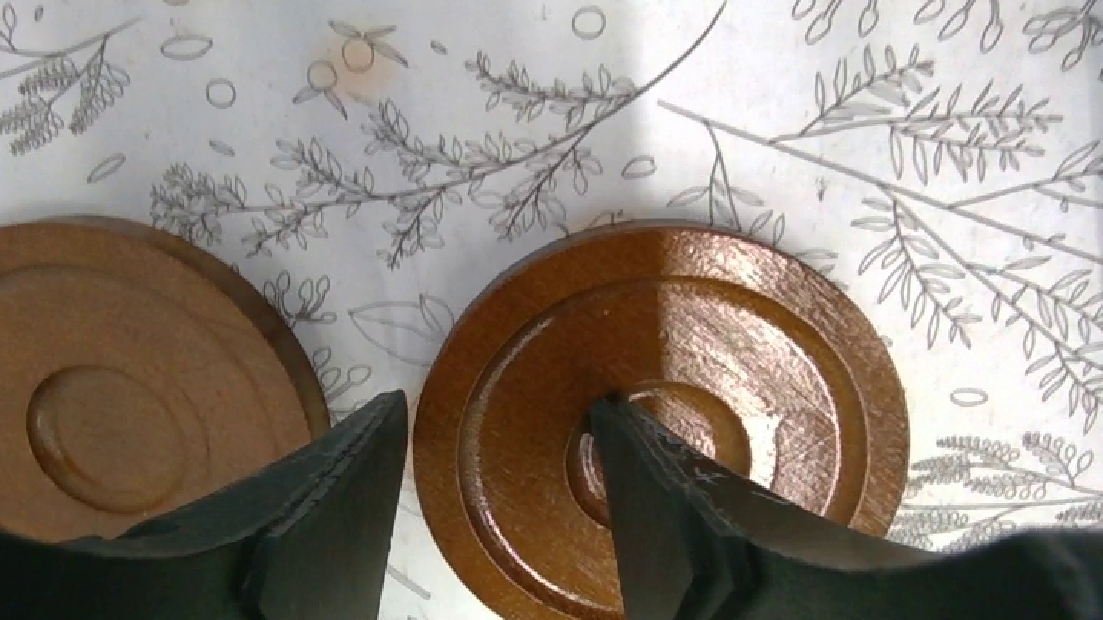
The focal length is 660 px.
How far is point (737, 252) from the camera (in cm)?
13.4
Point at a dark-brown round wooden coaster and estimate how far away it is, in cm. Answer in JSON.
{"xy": [663, 313], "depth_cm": 14.0}
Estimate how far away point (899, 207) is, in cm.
13.7
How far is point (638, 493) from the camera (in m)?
0.106
